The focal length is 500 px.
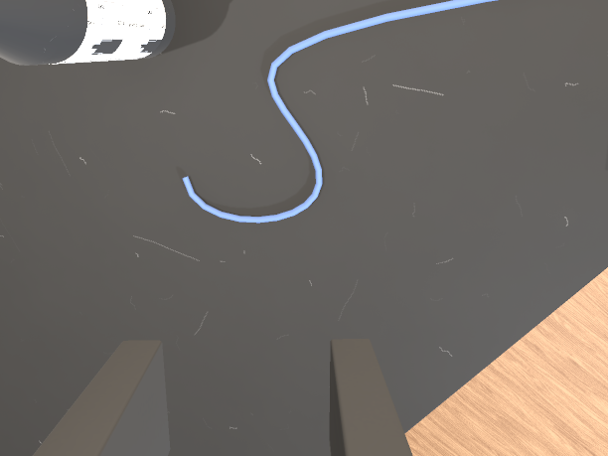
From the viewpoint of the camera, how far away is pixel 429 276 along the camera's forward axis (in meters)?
0.371

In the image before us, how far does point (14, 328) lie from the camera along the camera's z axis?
1.537 ft

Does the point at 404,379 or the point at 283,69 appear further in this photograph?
the point at 404,379

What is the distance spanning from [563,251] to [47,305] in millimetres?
423

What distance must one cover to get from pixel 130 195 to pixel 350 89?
19.0 cm

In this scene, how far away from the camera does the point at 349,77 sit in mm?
334

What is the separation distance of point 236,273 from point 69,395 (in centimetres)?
22.6

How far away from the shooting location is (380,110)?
33.7cm

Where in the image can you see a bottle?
[54,8]

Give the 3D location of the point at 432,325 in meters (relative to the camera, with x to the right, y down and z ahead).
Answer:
(0.097, 0.073, 0.384)

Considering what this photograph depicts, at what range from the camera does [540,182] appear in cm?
33.3

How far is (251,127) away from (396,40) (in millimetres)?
115

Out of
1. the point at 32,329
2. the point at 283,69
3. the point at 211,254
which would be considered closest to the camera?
the point at 283,69

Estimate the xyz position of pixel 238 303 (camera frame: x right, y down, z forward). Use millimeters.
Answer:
(-53, 61, 411)

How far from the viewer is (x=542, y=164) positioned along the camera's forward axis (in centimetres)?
32.9

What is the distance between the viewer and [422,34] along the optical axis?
0.316 m

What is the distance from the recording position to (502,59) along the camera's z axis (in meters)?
0.312
